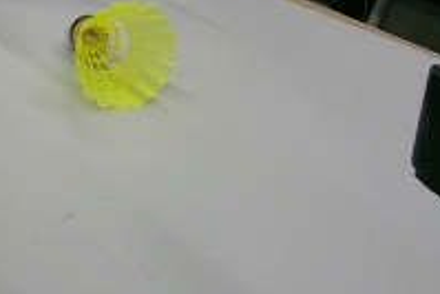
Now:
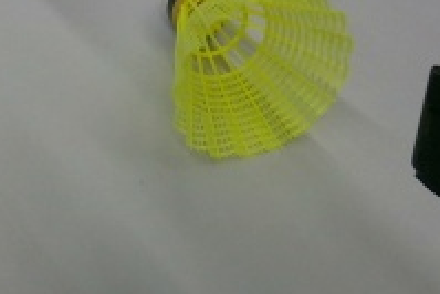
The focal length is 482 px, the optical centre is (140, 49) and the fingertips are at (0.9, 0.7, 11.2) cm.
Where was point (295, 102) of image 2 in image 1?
[148, 80]
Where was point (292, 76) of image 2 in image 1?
[145, 64]
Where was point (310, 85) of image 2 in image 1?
[155, 68]
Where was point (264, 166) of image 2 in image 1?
[133, 115]
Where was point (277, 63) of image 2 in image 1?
[136, 59]
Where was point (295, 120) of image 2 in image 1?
[148, 90]
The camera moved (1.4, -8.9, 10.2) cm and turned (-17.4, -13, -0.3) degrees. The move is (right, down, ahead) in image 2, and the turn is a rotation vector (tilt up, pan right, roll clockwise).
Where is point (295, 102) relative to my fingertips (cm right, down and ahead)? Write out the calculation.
In image 1: (148, 80)
Lens distortion: small
Without the rotation = (148, 80) rotated by (17.4, 13, 0.3) degrees = (263, -70)
Disparity in y = -70 - 102 = -172 px
Pixels from centre = -70 - 49 = -119 px
Depth = (focal length * move down - pixels from centre * move ahead) / disparity = (482 * (-8.9) - (-119) * 10.2) / (-172) = (-4289.8 - (-1213.8)) / (-172) = -3076 / (-172) = 17.9 cm
Right of the camera = (x - centre x) * depth / focal length = (295 - 140) * 17.9 / 482 = 5.8 cm
Down from the camera = (y - centre y) * depth / focal length = (102 - 49) * 17.9 / 482 = 2.0 cm
Offset = (right, down, depth) - fingertips = (5.8, 2.0, 17.9) - (0.9, 0.7, 11.2) = (4.9, 1.3, 6.7) cm
Would closing now pinch that exact spot? no
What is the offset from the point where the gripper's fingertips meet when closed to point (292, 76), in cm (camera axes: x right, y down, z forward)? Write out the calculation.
In image 1: (145, 64)
Lens distortion: small
Without the rotation = (145, 64) rotated by (17.4, 13, 0.3) degrees = (260, -88)
Disparity in y = -88 - 76 = -164 px
Pixels from centre = -88 - 49 = -137 px
Depth = (focal length * move down - pixels from centre * move ahead) / disparity = (482 * (-8.9) - (-137) * 10.2) / (-164) = (-4289.8 - (-1397.4)) / (-164) = -2892.4 / (-164) = 17.6 cm
Right of the camera = (x - centre x) * depth / focal length = (292 - 140) * 17.6 / 482 = 5.6 cm
Down from the camera = (y - centre y) * depth / focal length = (76 - 49) * 17.6 / 482 = 1.0 cm
Offset = (right, down, depth) - fingertips = (5.6, 1.0, 17.6) - (0.9, 0.7, 11.2) = (4.7, 0.3, 6.4) cm
Would closing now pinch that exact spot? no
